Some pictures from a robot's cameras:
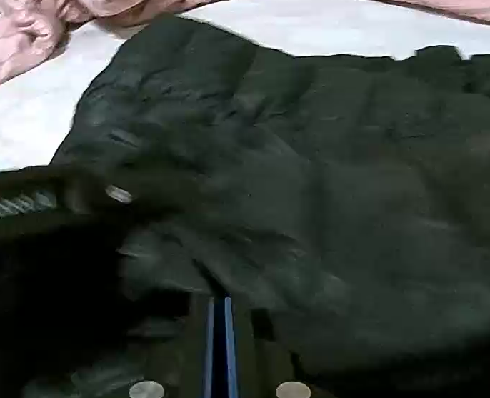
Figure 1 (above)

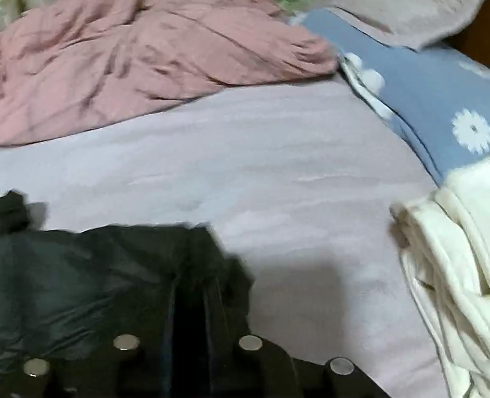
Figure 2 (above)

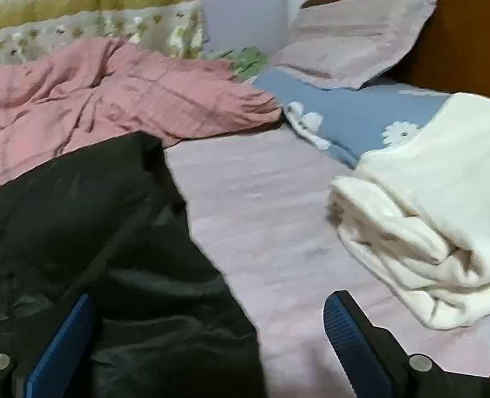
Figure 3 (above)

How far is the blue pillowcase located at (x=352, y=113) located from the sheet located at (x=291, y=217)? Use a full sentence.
A straight line from the blue pillowcase located at (x=352, y=113) to the sheet located at (x=291, y=217) would be 27.2 cm long.
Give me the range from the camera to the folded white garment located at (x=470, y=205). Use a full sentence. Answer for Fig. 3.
Measured from the camera, the folded white garment located at (x=470, y=205) is 22.1 cm away.
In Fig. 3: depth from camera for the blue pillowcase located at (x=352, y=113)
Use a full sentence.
The camera is separated from the blue pillowcase located at (x=352, y=113) by 53.1 cm.
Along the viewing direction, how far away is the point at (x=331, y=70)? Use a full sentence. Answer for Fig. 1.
The z-distance from the camera to the point at (x=331, y=70) is 30.0 cm.
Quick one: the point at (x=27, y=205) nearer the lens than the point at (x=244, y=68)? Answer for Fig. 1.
Yep
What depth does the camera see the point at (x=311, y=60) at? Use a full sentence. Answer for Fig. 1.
The point at (x=311, y=60) lies at roughly 31.6 cm from the camera.
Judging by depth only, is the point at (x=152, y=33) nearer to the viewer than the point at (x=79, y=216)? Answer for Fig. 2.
Nope
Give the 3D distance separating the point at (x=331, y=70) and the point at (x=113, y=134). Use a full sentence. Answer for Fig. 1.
A straight line from the point at (x=331, y=70) to the point at (x=113, y=134) would be 15.8 cm long.
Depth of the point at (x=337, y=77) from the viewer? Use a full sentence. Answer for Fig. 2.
The estimated depth of the point at (x=337, y=77) from the camera is 48.0 cm.
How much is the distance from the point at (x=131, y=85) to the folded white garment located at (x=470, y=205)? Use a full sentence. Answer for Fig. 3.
As the crow flies, the point at (x=131, y=85) to the folded white garment located at (x=470, y=205) is 55.4 cm.
